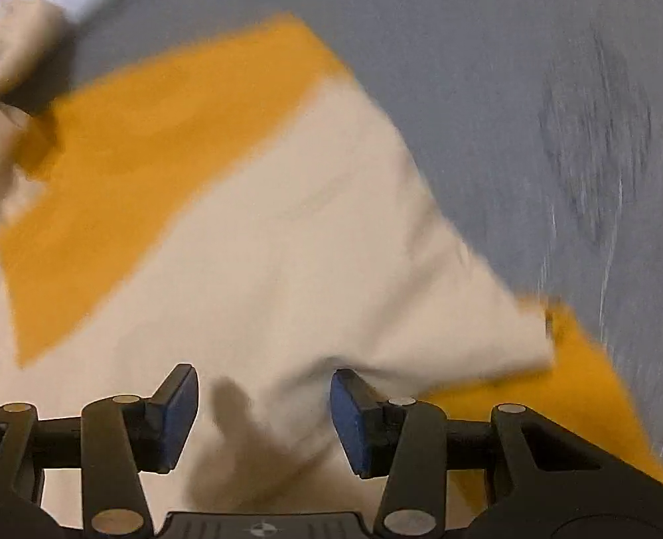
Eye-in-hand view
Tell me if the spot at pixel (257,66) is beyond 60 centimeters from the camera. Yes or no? No.
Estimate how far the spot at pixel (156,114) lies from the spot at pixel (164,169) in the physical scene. Approximately 5.8 centimeters.
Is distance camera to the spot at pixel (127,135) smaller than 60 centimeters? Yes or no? Yes.
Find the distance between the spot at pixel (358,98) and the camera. I'd say 25.4 centimeters.
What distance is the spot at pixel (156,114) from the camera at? 28.3 centimeters from the camera.
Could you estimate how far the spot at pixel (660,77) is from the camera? That's 23.5 centimeters.
